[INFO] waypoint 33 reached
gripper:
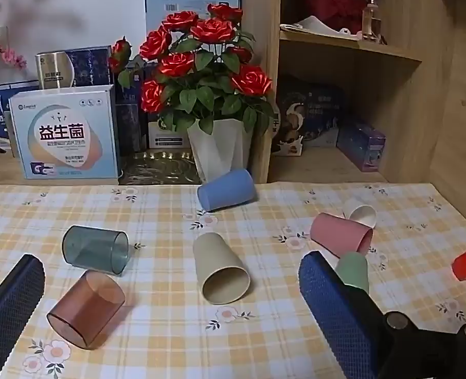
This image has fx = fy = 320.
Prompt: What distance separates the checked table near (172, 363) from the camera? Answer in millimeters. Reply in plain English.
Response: I'd say 353 mm.

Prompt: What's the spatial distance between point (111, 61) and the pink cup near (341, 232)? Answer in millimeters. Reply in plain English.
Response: Roughly 596 mm.

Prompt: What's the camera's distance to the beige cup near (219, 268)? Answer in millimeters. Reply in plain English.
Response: The beige cup near (219, 268) sits about 418 mm away.

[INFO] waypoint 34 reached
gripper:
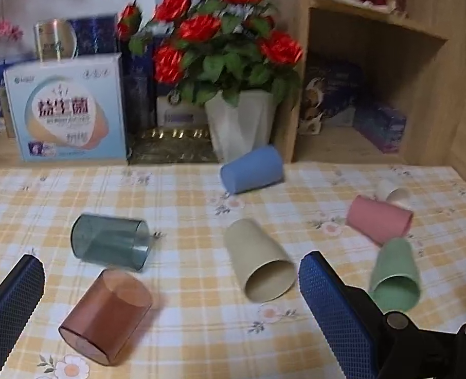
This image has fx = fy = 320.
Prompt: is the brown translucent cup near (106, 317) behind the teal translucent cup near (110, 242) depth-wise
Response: no

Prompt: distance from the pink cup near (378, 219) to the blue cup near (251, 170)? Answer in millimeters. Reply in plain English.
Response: roughly 240 mm

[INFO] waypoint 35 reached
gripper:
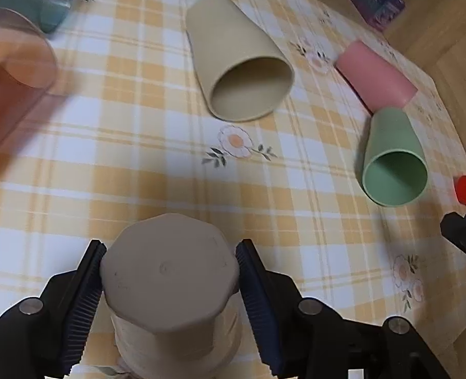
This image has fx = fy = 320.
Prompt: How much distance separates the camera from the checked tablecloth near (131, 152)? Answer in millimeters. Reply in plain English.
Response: Somewhere near 206 mm.

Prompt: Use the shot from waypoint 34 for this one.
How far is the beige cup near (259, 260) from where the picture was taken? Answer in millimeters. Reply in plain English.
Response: Close to 362 mm.

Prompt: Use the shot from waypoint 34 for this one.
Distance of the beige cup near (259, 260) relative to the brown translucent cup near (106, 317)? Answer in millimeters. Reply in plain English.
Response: It comes to 180 mm.

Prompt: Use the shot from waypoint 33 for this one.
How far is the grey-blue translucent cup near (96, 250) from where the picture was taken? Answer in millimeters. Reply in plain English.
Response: I'd estimate 437 mm.

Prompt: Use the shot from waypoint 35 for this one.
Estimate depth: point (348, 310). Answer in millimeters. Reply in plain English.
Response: I'd estimate 245 mm.

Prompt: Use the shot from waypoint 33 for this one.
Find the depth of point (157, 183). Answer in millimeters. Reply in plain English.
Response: Maybe 783 mm.

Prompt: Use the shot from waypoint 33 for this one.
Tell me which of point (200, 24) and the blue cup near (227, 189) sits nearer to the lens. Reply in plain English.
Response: Point (200, 24) is nearer.

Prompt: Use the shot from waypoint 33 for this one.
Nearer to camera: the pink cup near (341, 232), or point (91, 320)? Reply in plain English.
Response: That would be point (91, 320).

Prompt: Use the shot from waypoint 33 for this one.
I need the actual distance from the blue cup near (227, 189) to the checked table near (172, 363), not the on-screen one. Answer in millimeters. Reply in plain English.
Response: They're about 367 mm apart.

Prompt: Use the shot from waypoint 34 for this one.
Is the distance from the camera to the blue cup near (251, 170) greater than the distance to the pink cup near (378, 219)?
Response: yes

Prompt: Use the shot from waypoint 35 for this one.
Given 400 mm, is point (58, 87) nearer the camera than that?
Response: yes

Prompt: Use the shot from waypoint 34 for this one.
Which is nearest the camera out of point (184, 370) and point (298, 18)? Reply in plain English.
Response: Closer: point (184, 370)

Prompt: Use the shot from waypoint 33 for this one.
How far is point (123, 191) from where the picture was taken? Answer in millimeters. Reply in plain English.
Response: Looks like 694 mm.

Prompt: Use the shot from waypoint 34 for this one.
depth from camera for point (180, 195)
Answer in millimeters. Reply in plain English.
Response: That's 567 mm.

